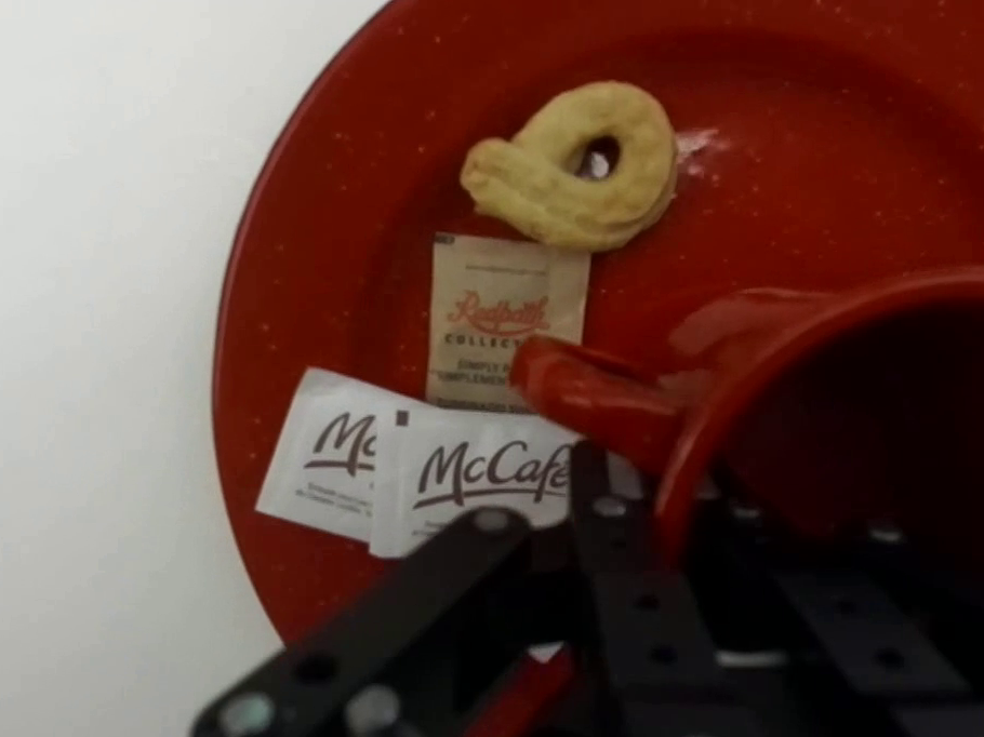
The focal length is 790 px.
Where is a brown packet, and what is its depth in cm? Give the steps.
Pixel: (503, 307)
Opposite edges: (498, 411), (513, 240)
Span in the image = √((513 - 498)² + (411 - 240)²) = 172 px
Real span ≈ 4.8 cm
Distance = focal length × real span / span in the image = 790 × 4.8 / 172 = 22.0 cm
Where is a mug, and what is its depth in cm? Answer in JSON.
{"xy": [943, 453], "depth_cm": 18.3}
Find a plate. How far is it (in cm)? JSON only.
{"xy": [854, 152], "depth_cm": 21.1}
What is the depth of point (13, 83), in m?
0.219
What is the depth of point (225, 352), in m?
0.212
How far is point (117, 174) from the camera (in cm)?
22.2
